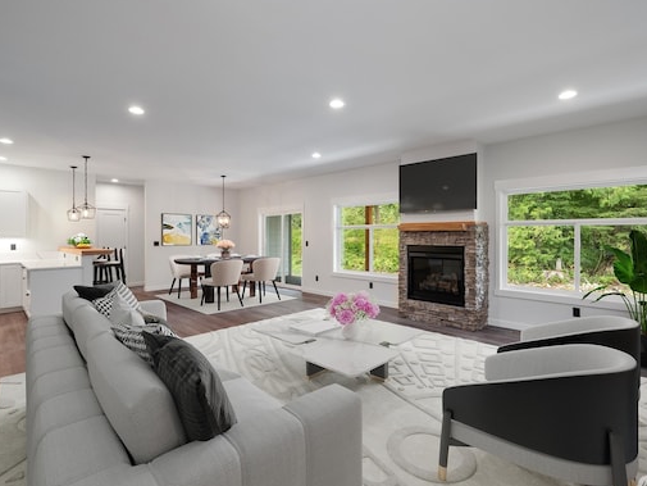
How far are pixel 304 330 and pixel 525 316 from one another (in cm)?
318

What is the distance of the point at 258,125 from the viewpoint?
167 inches

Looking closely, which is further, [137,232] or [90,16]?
[137,232]

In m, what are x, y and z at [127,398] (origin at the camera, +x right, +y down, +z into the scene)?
(-0.63, 0.49, 1.17)

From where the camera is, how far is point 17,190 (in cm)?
634

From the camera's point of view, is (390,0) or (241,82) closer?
(390,0)

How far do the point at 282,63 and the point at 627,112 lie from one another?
365 centimetres

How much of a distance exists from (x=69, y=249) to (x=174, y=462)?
5.58 m

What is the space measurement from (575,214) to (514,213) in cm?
71

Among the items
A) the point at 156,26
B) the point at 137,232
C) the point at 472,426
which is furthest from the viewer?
the point at 137,232

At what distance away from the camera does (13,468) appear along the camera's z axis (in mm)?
2012

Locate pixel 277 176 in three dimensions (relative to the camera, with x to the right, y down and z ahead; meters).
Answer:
(-0.99, -1.44, 7.76)

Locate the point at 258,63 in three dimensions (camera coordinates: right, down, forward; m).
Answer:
(-0.50, -1.37, 2.74)

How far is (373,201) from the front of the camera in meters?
6.70

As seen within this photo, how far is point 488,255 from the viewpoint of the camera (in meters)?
5.15

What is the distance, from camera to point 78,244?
19.3 ft

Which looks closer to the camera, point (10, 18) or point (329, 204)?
point (10, 18)

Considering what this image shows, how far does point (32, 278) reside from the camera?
4.81 meters

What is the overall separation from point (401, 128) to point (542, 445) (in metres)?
3.61

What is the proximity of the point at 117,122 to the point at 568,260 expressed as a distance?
225 inches

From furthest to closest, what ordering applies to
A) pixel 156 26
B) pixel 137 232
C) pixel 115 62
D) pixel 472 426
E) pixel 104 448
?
pixel 137 232, pixel 115 62, pixel 156 26, pixel 472 426, pixel 104 448

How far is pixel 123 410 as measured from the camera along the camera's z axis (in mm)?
1162

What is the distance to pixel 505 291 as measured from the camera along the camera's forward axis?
503 centimetres
